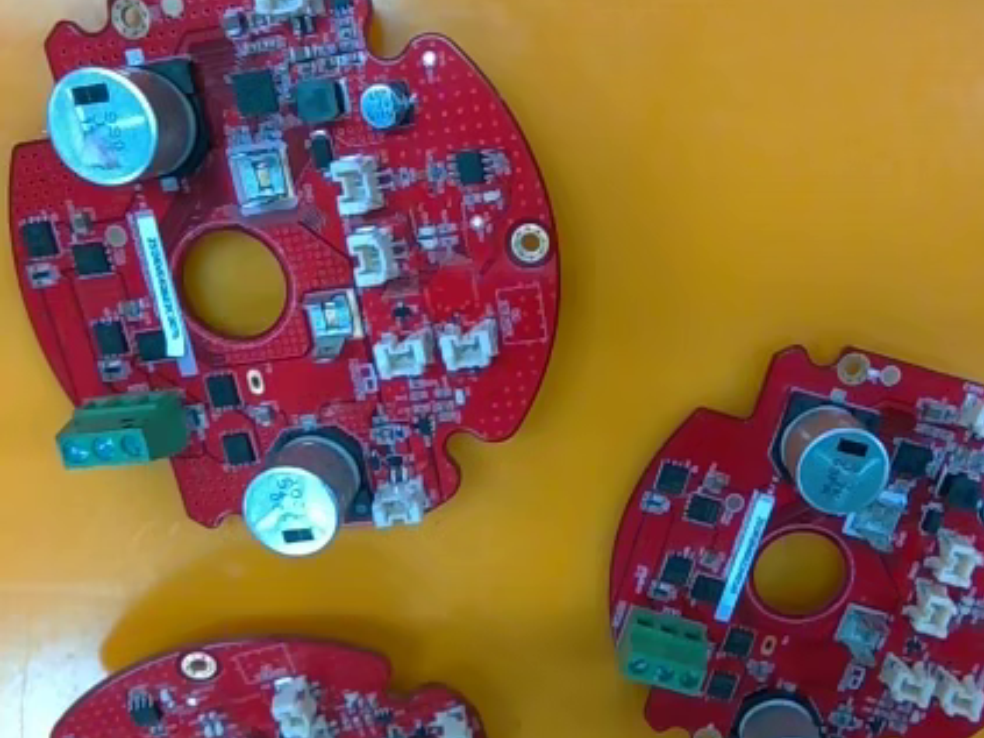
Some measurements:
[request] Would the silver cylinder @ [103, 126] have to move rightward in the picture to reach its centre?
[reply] Yes
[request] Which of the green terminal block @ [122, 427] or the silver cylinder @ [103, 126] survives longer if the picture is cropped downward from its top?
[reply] The green terminal block
